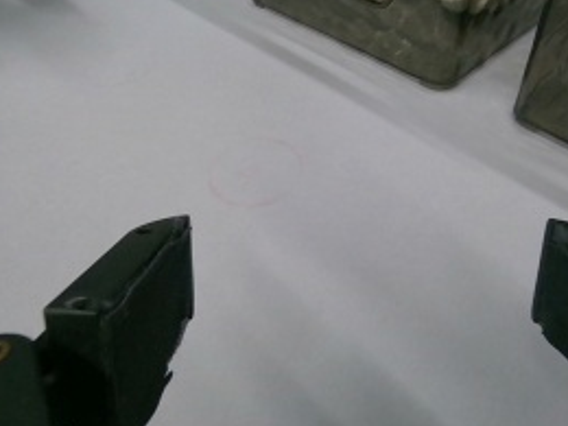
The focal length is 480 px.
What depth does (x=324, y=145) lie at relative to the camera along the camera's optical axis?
20.6 cm

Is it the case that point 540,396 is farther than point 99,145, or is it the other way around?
point 99,145

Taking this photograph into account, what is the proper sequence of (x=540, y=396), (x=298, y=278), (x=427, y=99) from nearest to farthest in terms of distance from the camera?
(x=540, y=396), (x=298, y=278), (x=427, y=99)

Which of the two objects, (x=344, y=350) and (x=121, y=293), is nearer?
(x=121, y=293)

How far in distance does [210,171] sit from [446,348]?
118mm

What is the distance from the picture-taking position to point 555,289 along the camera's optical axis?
0.085 meters

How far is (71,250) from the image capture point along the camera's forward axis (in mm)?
189

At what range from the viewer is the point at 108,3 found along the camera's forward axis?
32.0 centimetres

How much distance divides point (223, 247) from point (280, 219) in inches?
0.94

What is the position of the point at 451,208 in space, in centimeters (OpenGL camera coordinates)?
(6.3, 0.2, -17.5)

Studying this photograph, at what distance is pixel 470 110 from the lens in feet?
0.682

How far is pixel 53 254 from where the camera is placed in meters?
0.188

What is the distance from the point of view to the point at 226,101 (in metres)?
0.235

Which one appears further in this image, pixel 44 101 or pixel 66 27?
pixel 66 27

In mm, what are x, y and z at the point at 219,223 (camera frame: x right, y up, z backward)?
(-24, -4, -186)

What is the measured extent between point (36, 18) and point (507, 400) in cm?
34.4

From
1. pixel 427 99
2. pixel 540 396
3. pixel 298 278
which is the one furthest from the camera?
pixel 427 99

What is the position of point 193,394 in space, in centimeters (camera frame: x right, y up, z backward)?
(-2.7, -5.5, -14.5)

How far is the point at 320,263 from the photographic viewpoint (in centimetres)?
16.8

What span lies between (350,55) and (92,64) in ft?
0.476

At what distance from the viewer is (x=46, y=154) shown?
0.747 ft

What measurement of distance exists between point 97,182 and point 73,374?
0.157 m

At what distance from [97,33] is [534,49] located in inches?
9.67
